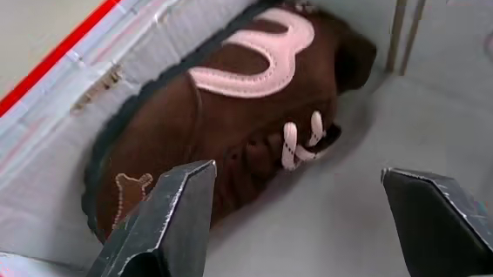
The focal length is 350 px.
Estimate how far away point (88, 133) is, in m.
0.168
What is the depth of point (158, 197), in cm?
7.2
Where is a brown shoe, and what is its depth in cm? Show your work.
Pixel: (253, 111)
Opposite edges: (93, 228), (357, 35)
Size in pixels = sqrt((357 - 93)^2 + (228 - 35)^2) = 327 px
Real size: about 16.8 cm
Depth = focal length * real size / size in pixels = 350 * 16.8 / 327 = 18.0 cm
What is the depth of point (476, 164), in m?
0.178
